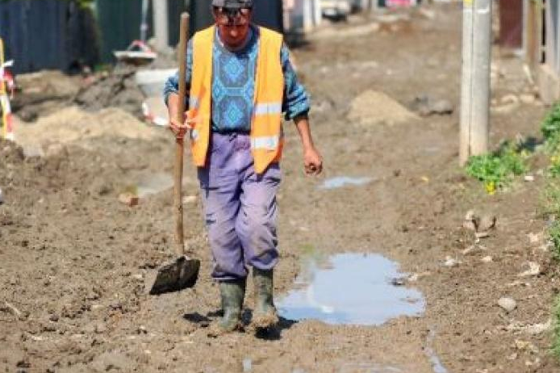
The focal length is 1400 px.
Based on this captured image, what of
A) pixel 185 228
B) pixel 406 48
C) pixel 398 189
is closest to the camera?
pixel 185 228

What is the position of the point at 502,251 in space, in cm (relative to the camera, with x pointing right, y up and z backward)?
(158, -46, -998)

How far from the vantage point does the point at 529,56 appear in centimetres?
2885

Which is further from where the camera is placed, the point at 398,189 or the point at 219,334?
the point at 398,189

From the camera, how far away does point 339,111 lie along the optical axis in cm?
2137

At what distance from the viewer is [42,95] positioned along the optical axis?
24218 mm

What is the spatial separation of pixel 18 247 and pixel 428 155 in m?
7.22

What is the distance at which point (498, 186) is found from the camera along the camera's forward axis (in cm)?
1261

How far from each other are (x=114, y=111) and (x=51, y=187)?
5.75m

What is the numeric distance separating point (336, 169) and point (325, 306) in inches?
266

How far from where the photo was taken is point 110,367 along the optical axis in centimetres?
696

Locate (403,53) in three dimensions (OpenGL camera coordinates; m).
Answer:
(3.48, 3.75, -39.51)

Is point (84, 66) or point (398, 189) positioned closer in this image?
point (398, 189)

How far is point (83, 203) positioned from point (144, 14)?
20.1 metres

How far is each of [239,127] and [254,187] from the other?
1.15ft

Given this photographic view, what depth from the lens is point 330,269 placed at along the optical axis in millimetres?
10174

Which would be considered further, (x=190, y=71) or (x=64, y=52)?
(x=64, y=52)

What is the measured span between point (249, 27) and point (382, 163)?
8298 millimetres

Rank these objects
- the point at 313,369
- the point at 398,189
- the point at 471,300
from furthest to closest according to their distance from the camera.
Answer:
the point at 398,189 > the point at 471,300 > the point at 313,369

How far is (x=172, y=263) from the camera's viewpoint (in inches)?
329

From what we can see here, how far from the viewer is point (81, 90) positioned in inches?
843

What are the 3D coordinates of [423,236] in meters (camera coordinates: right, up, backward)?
(1.15, -0.40, -11.20)

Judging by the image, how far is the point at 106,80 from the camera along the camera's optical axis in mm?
21106
